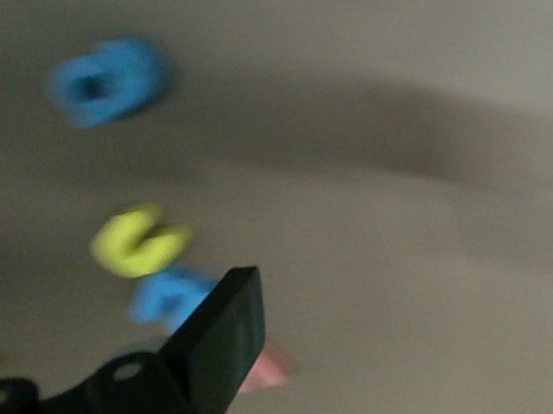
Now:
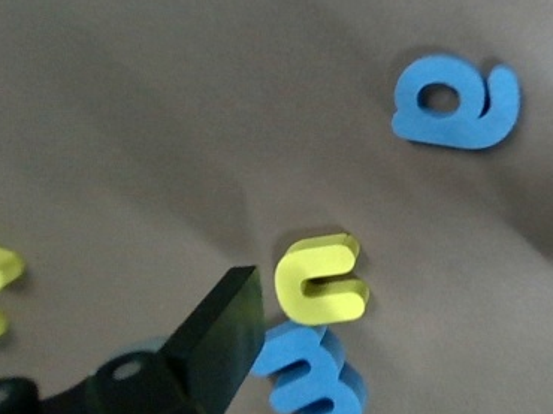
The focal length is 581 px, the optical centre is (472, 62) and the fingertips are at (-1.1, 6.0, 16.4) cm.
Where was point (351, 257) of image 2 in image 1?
[153, 215]
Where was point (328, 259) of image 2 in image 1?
[133, 225]
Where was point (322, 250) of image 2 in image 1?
[129, 217]
